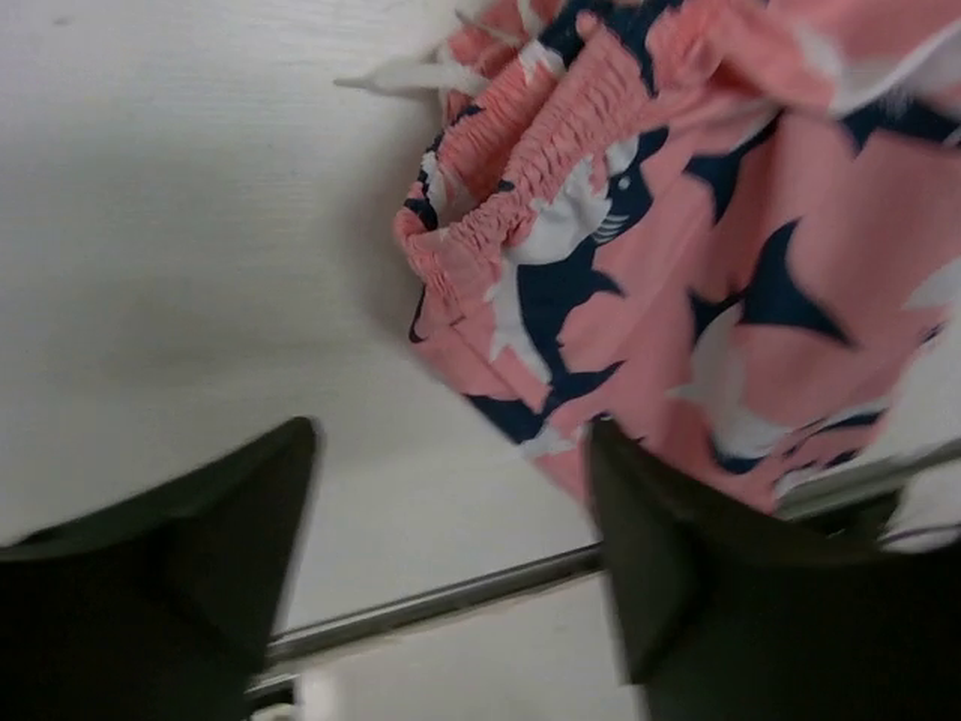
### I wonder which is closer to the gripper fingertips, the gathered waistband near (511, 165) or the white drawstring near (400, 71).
the gathered waistband

